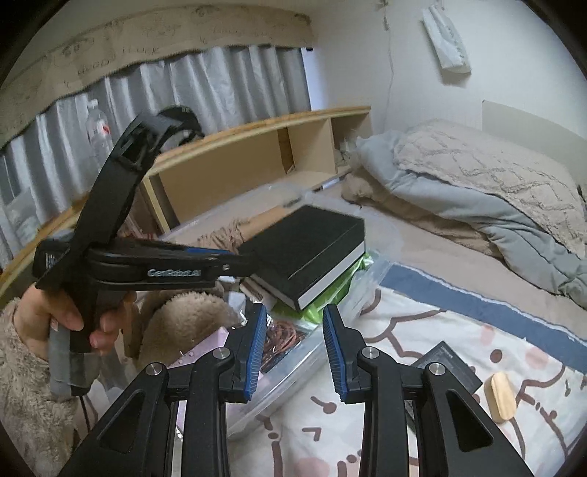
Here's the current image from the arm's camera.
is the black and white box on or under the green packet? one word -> On
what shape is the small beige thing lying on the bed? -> Rounded oblong
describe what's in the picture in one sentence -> A hand holds a black gripper device over a clear bin full of mixed items beside a bed with a patterned sheet.
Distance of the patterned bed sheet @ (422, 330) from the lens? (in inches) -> I'd say 12.8 inches.
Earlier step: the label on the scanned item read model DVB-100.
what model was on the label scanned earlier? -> DVB-100
